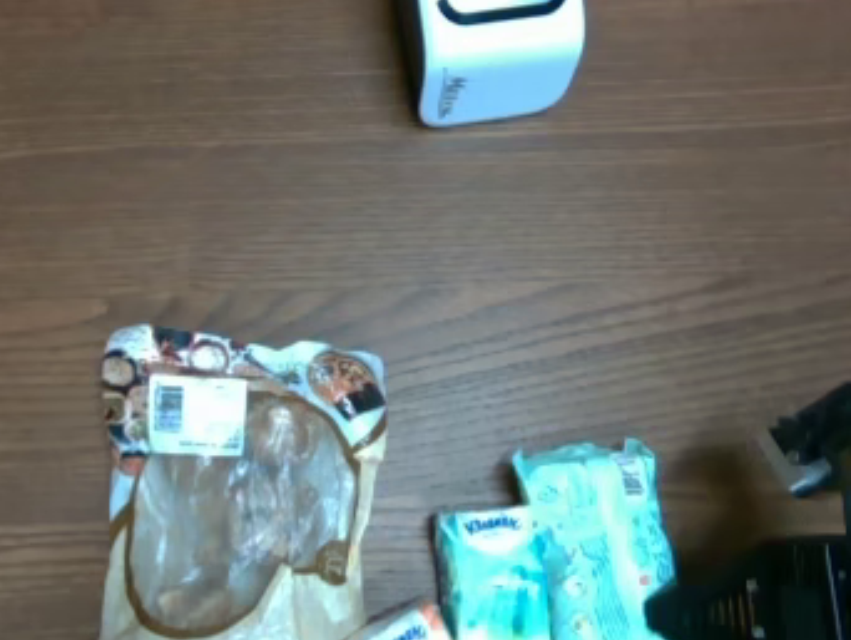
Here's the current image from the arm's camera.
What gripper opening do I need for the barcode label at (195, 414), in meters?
0.050 m wide.
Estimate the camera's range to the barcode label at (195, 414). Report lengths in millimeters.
The depth is 409 mm.
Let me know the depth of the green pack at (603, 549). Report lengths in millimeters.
About 424 mm.
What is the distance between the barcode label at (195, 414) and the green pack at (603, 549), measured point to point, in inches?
Roughly 8.8 in in a straight line.
